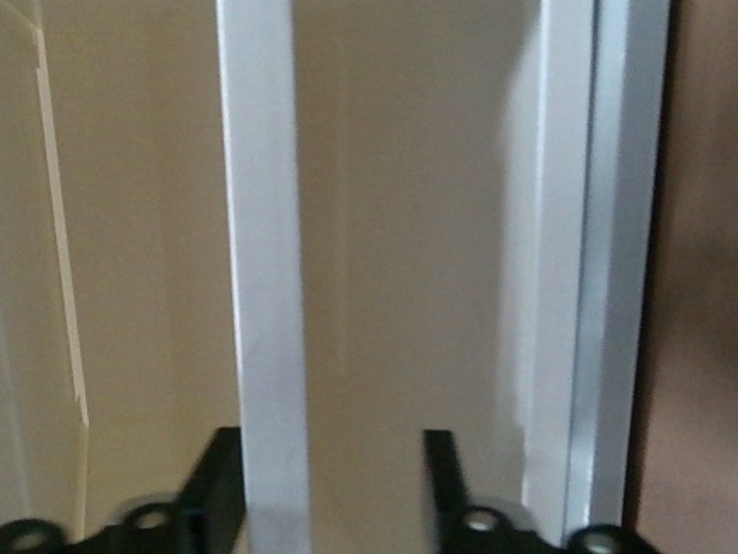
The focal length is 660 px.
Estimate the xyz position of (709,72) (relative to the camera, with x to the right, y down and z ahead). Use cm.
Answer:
(7.0, -4.2, 13.3)

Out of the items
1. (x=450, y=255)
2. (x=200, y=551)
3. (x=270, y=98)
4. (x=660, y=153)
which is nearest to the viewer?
(x=270, y=98)

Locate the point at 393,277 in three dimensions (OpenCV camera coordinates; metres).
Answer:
(0.009, 0.000, 0.229)

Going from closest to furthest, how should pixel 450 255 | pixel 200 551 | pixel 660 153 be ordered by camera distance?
pixel 200 551, pixel 660 153, pixel 450 255

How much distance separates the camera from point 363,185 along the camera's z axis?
0.801ft

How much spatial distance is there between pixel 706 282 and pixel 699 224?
0.013m

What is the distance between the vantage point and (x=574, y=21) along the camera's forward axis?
134 mm

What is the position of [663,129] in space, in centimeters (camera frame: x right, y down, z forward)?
(6.7, -3.3, 14.7)

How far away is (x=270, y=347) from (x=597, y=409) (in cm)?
8.4

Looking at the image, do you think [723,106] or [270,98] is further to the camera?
[723,106]

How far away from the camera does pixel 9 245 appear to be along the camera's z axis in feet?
0.763

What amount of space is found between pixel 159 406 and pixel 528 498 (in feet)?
1.043

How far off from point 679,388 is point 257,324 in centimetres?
9.8

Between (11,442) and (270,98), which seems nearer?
(270,98)

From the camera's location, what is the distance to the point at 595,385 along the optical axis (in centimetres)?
15.7

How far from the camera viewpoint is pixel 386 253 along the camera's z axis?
0.759 ft

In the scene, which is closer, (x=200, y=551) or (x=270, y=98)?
(x=270, y=98)

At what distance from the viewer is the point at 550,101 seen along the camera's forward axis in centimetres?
14.0

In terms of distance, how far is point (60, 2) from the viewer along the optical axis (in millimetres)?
257

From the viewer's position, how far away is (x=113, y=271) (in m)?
0.397

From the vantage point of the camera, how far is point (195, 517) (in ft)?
0.413

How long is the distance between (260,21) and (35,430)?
21.1 cm

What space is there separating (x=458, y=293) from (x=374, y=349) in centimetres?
7.2
